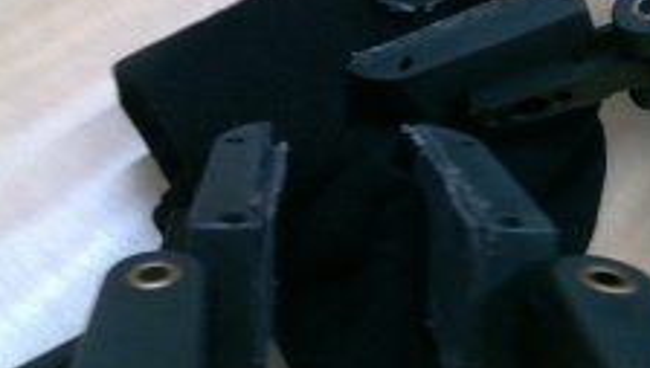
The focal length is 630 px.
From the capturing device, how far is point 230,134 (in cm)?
9.2

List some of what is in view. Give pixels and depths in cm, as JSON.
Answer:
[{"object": "black cloth", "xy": [306, 68], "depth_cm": 10.3}]

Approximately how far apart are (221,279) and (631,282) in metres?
0.044

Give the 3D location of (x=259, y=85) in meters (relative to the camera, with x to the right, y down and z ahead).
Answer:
(-0.011, -0.016, 0.101)

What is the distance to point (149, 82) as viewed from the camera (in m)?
0.100

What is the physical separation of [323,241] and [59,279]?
0.059 metres

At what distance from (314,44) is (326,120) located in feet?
0.055

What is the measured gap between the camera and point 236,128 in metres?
0.095

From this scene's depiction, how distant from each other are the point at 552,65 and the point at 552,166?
1.6 cm

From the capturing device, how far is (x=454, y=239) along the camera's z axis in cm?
8.0

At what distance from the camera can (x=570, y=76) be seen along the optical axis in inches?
3.85

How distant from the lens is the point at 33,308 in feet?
0.382

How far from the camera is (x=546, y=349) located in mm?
69

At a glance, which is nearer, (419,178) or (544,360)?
(544,360)

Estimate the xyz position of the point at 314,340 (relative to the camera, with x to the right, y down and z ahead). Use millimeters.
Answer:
(-2, 23, 94)

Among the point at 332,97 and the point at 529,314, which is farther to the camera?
the point at 332,97

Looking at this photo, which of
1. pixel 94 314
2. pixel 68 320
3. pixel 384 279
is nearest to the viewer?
pixel 94 314

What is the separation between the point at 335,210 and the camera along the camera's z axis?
0.303 feet
